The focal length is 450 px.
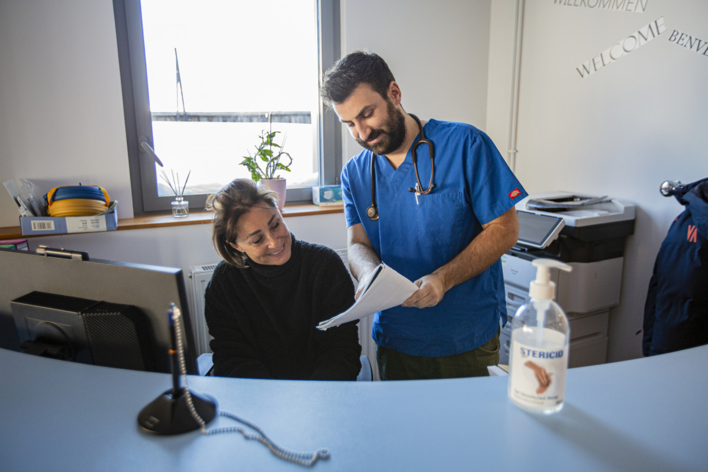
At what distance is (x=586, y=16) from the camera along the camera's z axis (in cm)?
246

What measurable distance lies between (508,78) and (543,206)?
3.77 ft

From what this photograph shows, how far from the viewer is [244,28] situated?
2.49m

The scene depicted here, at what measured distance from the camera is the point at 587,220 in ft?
6.76

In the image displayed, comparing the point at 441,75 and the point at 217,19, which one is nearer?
the point at 217,19

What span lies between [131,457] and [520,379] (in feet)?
2.05

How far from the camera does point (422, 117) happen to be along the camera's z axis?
115 inches

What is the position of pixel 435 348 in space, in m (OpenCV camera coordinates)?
(0.25, 0.35, 1.40)

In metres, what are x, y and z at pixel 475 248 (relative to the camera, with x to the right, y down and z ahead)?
(0.34, 0.04, 1.27)

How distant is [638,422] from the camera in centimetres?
73

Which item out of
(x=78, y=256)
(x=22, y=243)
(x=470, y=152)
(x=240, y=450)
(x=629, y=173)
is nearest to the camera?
(x=240, y=450)

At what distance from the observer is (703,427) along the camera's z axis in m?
0.71

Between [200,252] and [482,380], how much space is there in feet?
5.95

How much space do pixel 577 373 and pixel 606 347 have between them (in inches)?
74.5

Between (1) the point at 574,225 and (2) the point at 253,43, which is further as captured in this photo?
(2) the point at 253,43

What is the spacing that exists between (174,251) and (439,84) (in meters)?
1.92

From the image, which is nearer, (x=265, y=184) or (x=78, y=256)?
(x=78, y=256)

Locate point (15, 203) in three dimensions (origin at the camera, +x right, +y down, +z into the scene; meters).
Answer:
(-1.50, -0.15, 1.99)

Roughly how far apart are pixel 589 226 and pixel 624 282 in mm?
548

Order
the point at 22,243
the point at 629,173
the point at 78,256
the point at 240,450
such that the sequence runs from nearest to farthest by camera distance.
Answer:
1. the point at 240,450
2. the point at 78,256
3. the point at 22,243
4. the point at 629,173

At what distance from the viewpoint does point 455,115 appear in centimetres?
302

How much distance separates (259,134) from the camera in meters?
2.61

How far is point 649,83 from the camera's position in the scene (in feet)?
7.22
